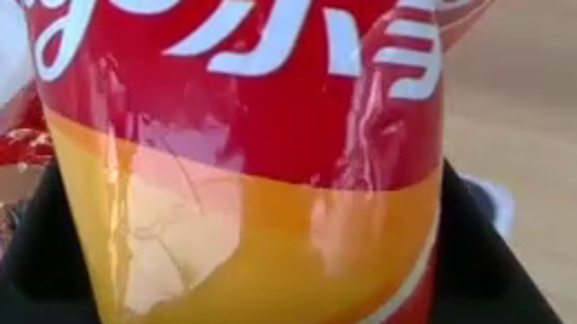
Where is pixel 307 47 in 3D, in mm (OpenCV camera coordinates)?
(2, -10, 64)

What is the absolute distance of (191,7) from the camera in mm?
63

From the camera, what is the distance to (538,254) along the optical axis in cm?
31.0

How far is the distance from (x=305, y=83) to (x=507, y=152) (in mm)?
310

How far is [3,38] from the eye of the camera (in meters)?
0.24

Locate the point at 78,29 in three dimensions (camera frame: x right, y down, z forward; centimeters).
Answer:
(-2.0, -1.2, 6.6)

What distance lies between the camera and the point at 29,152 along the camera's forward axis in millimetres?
113

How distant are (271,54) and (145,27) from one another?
0.46 inches

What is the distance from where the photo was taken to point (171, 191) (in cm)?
6.6

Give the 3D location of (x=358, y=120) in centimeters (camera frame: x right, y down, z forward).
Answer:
(0.6, -0.4, 6.6)

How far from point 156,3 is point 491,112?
0.34 m

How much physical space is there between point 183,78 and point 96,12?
11 mm

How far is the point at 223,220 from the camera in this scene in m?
0.07

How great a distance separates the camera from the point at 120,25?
0.06m

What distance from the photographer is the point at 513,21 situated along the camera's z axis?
17.49 inches

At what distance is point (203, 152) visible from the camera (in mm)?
65
